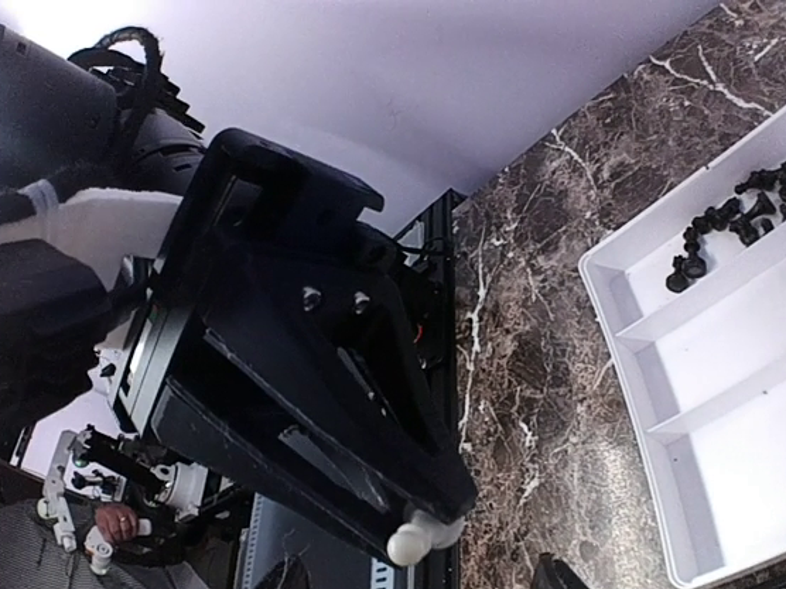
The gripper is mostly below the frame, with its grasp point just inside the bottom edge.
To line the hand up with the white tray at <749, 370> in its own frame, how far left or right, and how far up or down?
right: 214 mm; down: 44 mm
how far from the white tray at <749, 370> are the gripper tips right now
276 mm
